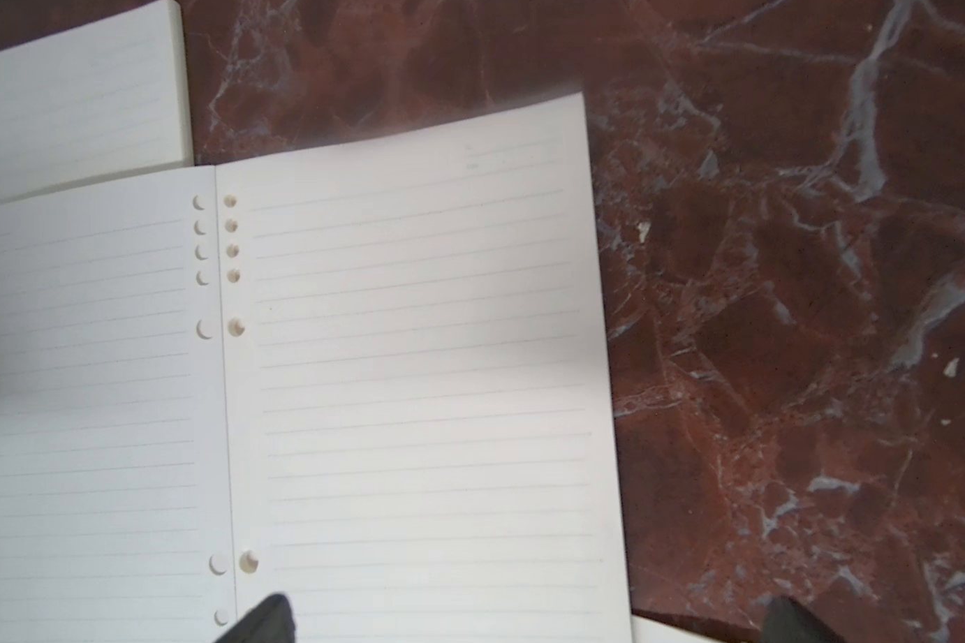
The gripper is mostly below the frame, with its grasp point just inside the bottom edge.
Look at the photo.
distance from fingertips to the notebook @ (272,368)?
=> The notebook @ (272,368) is located 15 centimeters from the end effector's fingertips.
